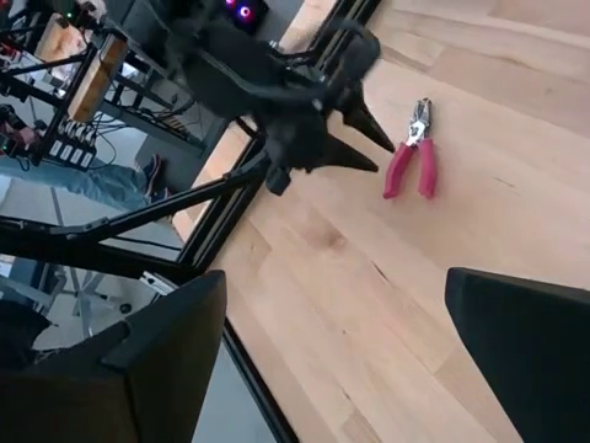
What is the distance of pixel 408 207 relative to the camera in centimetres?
49.0

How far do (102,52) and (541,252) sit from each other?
173.9cm

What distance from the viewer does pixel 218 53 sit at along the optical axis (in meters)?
0.304

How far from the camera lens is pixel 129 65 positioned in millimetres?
3116

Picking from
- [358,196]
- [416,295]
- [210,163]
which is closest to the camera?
[416,295]

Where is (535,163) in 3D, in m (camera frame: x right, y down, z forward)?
(0.248, -0.060, 0.404)

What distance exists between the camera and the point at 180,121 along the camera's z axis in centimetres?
216.2

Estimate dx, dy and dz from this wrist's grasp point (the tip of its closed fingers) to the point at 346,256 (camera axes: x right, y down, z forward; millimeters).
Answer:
(55, 29, 424)

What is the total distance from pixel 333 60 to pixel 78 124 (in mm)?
1570

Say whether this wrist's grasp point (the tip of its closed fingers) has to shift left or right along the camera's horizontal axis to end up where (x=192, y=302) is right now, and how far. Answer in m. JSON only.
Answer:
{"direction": "left", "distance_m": 0.035}

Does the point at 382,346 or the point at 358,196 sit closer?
the point at 382,346

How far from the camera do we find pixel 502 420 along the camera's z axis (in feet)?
1.189

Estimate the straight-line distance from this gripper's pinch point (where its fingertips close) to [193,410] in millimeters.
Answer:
47

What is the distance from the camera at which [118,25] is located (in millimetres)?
350

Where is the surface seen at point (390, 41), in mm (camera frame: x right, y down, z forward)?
(141, -267, 585)

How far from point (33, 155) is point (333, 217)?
5.628 ft

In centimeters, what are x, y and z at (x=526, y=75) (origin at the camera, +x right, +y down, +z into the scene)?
(25.8, -16.2, 43.4)

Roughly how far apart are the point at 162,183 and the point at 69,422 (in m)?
2.528

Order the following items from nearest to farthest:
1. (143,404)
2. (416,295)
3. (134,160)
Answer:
(143,404) → (416,295) → (134,160)

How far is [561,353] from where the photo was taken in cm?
6.6

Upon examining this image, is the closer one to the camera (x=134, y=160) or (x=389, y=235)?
(x=389, y=235)

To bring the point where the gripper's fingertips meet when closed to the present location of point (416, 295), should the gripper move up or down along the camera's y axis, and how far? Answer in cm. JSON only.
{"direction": "down", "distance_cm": 6.7}

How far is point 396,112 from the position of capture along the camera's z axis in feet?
1.777

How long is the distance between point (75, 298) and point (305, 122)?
2989 millimetres

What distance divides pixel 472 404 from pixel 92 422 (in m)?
0.414

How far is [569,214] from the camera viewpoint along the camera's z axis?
37.1cm

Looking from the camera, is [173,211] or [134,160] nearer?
[173,211]
